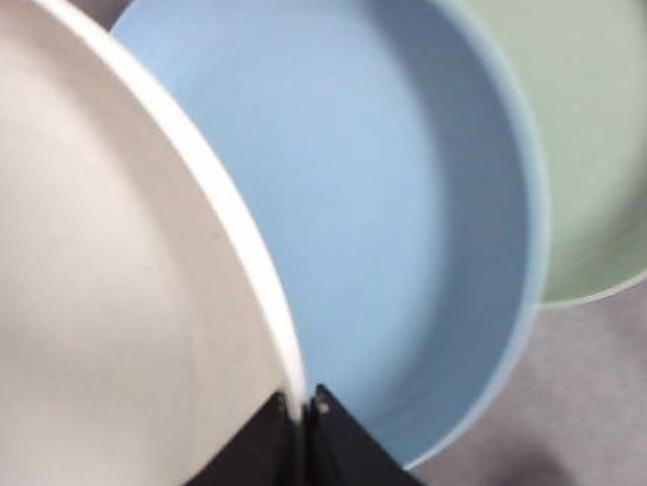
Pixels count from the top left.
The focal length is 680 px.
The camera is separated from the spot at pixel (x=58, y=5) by 12.6 cm.
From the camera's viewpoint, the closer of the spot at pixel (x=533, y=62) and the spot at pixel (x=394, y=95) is the spot at pixel (x=394, y=95).
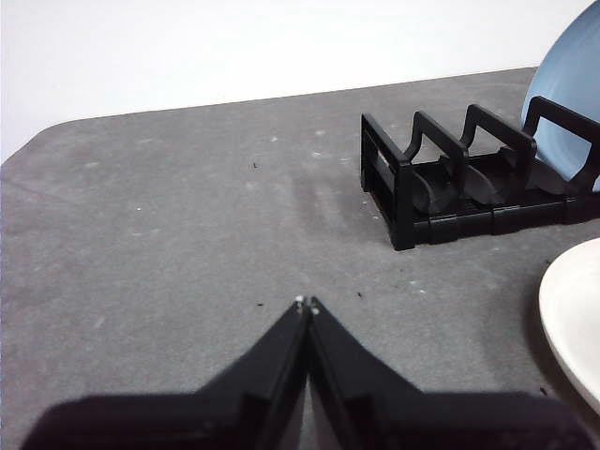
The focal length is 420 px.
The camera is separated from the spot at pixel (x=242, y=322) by 29.0 cm.
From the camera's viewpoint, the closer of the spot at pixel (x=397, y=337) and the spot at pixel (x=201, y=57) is the spot at pixel (x=397, y=337).
